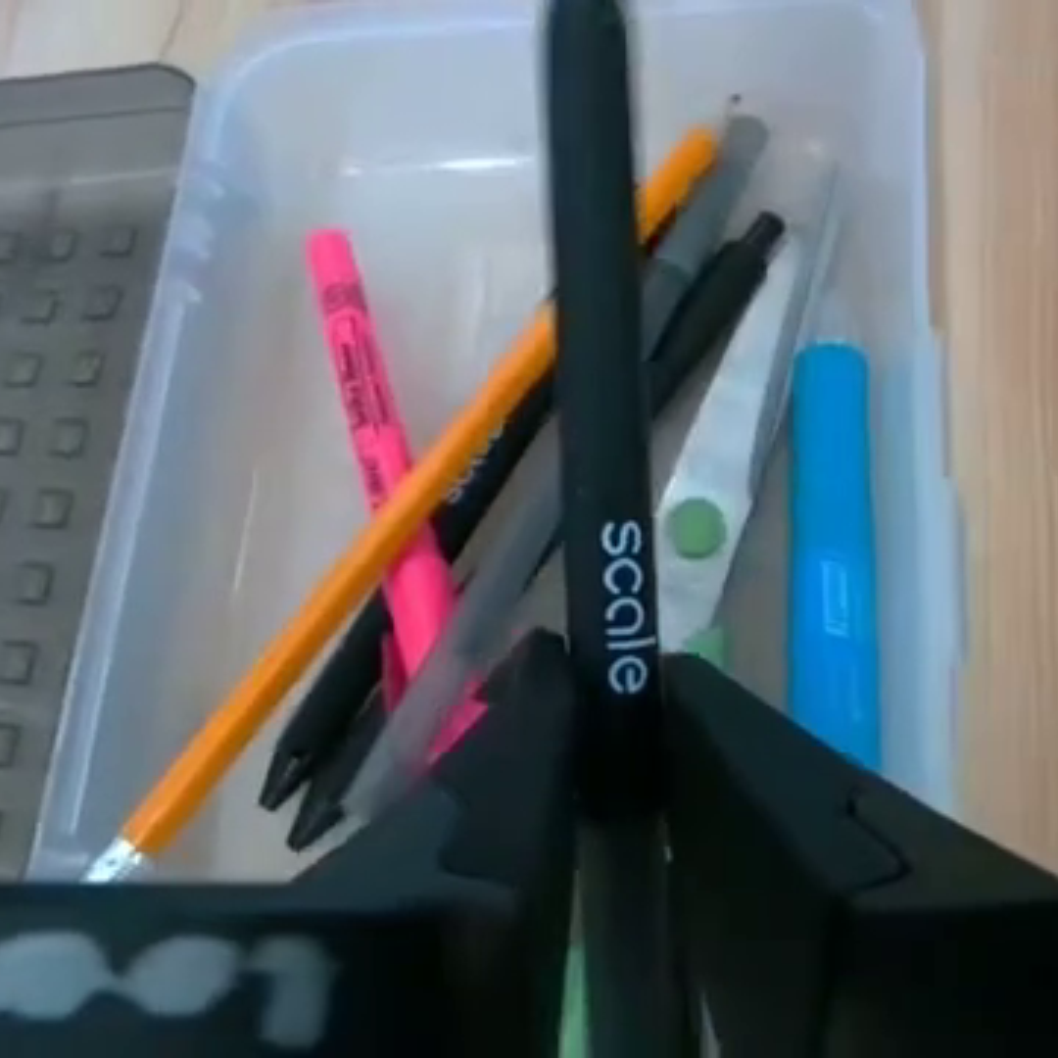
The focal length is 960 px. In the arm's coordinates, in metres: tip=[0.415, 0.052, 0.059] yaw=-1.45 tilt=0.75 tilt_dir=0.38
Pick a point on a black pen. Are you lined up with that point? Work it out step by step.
Black pen: at (595, 383)
Where the gripper would land if lowered straight down: (629, 705)
Offset right in the picture ≈ 0.001 m
Offset up in the picture ≈ 0.027 m
Picture right, in the arm's axes = (cos(yaw), sin(yaw)) = (cos(-1.45), sin(-1.45)) = (0.121, -0.993)
Picture up, in the arm's axes = (-sin(yaw), cos(yaw)) = (0.993, 0.121)
Move = offset right * picture right + offset up * picture up = 0.001 * (0.121, -0.993) + 0.027 * (0.993, 0.121) = (0.027, 0.002) m
Goal = tip + move = (0.415, 0.052) + (0.027, 0.002) = (0.442, 0.054) m
Length of the move = sqrt(0.027^2 + 0.002^2) = 0.027 m
Lined up (within 0.02 m)? 0.027 >= 0.02, so no
